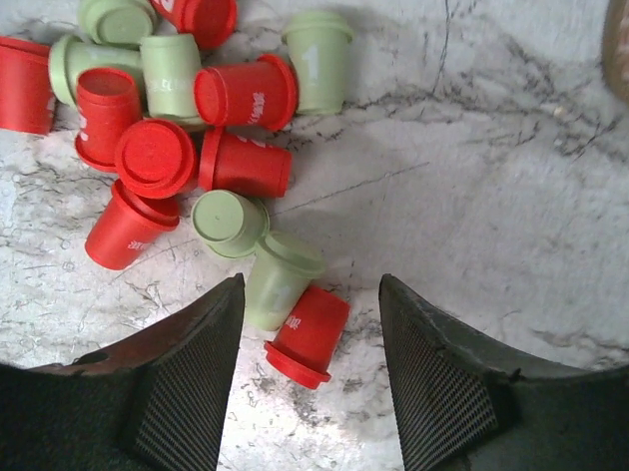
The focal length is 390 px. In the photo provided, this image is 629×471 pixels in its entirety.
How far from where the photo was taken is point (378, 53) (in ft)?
0.70

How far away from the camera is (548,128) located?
0.690 ft

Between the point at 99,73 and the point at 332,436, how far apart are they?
217mm

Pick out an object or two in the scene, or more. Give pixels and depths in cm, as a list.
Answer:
- red capsule [308, 334]: 18.7 cm

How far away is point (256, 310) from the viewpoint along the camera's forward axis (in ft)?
0.63

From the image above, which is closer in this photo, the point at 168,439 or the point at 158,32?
the point at 168,439

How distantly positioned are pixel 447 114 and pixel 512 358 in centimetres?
17.0

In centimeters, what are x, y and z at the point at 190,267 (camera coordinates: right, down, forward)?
(-6.9, 1.8, 21.7)

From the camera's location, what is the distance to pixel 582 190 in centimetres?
20.9

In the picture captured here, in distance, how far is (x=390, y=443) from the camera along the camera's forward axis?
21.2 cm

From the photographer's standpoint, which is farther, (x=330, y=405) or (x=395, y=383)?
(x=330, y=405)

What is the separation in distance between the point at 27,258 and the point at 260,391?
15.1 centimetres

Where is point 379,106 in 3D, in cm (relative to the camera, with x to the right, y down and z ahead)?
(3.6, -7.1, 21.4)

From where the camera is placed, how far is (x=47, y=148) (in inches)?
8.67

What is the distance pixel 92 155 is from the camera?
0.19 m

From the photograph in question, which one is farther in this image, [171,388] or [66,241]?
[66,241]

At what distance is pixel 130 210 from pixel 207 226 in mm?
39

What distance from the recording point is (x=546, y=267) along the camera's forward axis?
21.0cm
